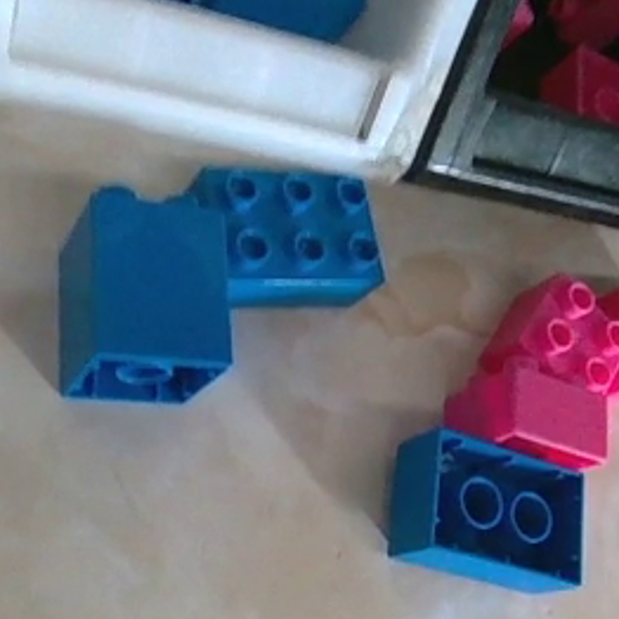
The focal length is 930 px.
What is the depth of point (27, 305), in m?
0.224
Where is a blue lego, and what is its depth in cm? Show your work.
Position in the image: (305, 249)
Edges: (287, 173), (287, 305)
Span in pixels = 305 - 173 = 132 px
Real span ≈ 3.4 cm
Distance = focal length · real span / span in pixels = 930 · 3.4 / 132 = 24.0 cm
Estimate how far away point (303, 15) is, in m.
0.247
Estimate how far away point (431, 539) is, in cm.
22.6
